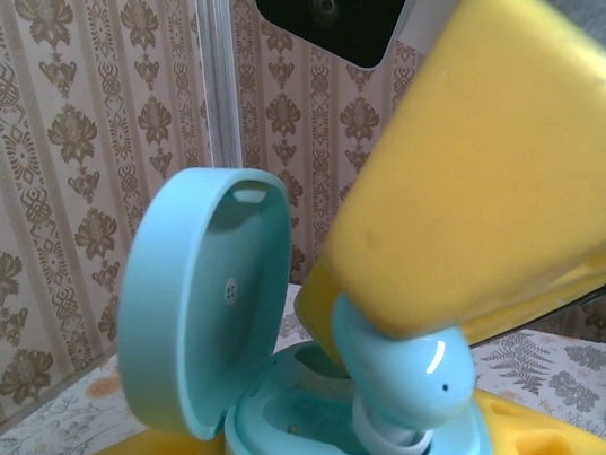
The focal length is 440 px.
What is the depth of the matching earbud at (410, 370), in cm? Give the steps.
Real size ≈ 1.5 cm
Edges: (354, 383), (471, 357)
Size in the image = √((471 − 354)² + (383 − 357)²) = 120 px
Distance from the camera = focal length × real size ÷ size in the image = 440 × 1.5 ÷ 120 = 5.5 cm
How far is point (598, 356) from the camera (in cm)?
62.2
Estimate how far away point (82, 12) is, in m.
0.54
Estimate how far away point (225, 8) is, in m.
0.72
